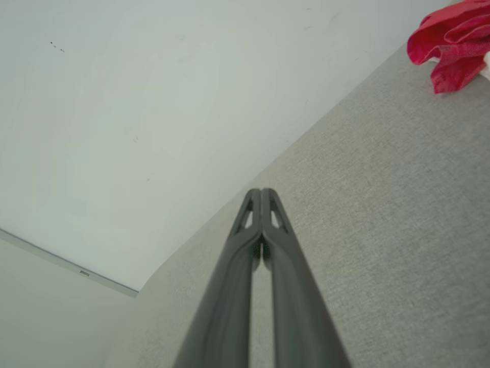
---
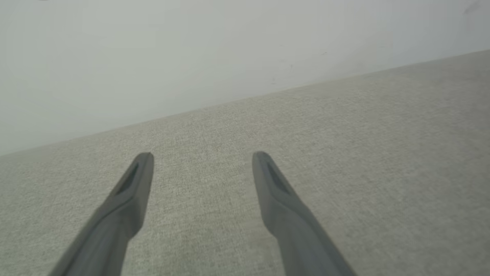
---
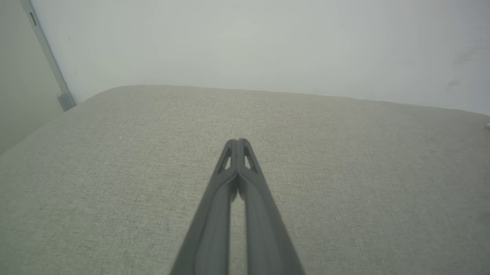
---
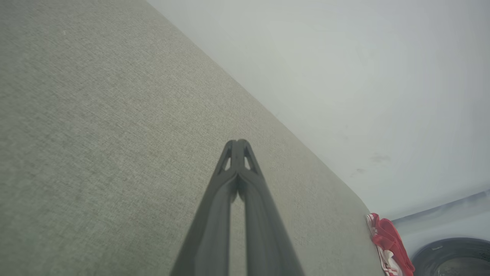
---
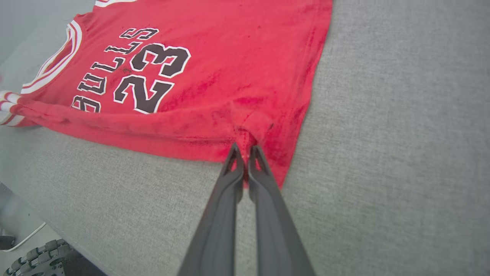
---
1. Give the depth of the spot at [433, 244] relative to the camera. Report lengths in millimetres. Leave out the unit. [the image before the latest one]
883
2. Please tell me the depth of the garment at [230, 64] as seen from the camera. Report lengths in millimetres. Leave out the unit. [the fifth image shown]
200
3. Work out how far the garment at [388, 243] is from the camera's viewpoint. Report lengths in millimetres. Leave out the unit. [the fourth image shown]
466
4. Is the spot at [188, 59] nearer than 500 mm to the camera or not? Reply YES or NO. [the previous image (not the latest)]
YES.
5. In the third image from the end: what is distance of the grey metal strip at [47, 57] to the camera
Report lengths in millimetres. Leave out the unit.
652
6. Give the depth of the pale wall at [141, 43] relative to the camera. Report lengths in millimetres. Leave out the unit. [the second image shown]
424
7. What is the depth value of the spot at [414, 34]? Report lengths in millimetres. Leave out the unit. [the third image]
564
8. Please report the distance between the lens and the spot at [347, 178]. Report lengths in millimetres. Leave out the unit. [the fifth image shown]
137
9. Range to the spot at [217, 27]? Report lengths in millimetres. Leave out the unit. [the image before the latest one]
567
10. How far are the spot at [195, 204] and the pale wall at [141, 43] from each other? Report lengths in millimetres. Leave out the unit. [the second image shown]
367
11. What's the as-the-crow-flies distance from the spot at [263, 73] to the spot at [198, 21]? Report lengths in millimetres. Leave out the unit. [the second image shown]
163
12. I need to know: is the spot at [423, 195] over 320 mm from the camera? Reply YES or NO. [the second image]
NO.
